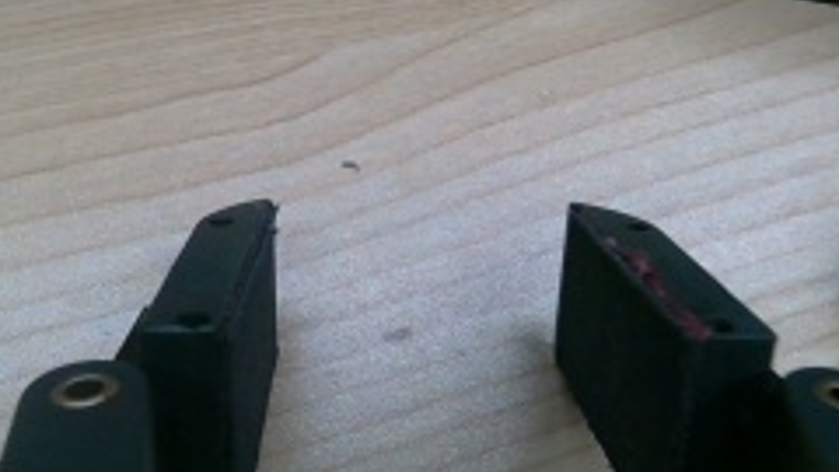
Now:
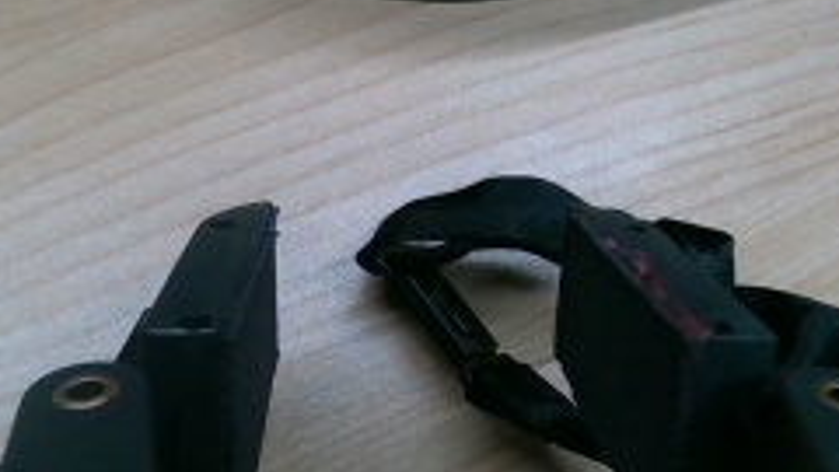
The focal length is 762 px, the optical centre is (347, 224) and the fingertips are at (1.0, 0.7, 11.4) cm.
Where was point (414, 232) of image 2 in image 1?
out of view
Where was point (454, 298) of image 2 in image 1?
out of view
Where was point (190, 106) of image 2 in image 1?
[633, 99]
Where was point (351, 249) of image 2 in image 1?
out of view
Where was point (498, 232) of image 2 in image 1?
out of view
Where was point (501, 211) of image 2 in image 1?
out of view
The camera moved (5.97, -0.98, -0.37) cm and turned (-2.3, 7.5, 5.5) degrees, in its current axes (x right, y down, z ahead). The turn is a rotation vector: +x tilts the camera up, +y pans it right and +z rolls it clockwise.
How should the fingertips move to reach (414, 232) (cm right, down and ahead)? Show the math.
Same point in image 1: out of view, so can't triangulate
Estimated depth ≈ 12.3 cm
Right of the camera = (x − centre x) × depth / focal length = (414 − 347) × 12.3 / 762 = 1.1 cm
Down from the camera = (y − centre y) × depth / focal length = (232 − 224) × 12.3 / 762 = 0.1 cm
From the fingertips = (right, down, depth) − fingertips = (1.1, 0.1, 12.3) − (1.0, 0.7, 11.4) = (0.1, -0.6, 0.9) cm
Between the fingers? maybe
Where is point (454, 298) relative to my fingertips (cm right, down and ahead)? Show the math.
Same point in image 1: out of view, so can't triangulate
Estimated depth ≈ 12.2 cm
Right of the camera = (x − centre x) × depth / focal length = (454 − 347) × 12.2 / 762 = 1.7 cm
Down from the camera = (y − centre y) × depth / focal length = (298 − 224) × 12.2 / 762 = 1.2 cm
From the fingertips = (right, down, depth) − fingertips = (1.7, 1.2, 12.2) − (1.0, 0.7, 11.4) = (0.7, 0.5, 0.8) cm
Between the fingers? maybe
